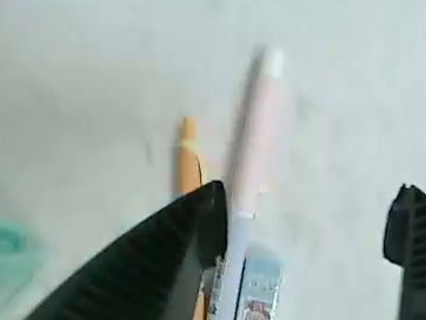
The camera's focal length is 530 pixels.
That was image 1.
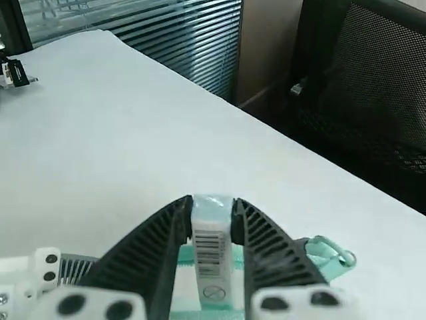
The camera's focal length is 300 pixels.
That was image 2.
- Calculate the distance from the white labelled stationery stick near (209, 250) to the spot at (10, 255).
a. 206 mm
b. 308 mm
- b.
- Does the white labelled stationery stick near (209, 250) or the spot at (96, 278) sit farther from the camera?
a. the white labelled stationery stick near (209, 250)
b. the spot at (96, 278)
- a.
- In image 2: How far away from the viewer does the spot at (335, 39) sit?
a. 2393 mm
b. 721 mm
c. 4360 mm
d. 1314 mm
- b.
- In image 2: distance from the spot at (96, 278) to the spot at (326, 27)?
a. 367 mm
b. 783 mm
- b.
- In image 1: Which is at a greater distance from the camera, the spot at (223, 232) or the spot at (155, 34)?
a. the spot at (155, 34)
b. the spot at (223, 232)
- a.
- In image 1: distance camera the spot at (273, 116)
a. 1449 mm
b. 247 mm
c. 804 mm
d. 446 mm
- b.
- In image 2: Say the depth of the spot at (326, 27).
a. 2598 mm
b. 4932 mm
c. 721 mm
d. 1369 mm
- c.
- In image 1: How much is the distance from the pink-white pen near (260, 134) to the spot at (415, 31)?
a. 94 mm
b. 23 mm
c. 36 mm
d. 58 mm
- a.
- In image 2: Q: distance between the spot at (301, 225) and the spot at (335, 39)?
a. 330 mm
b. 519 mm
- b.
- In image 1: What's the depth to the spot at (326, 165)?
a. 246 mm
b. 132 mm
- a.
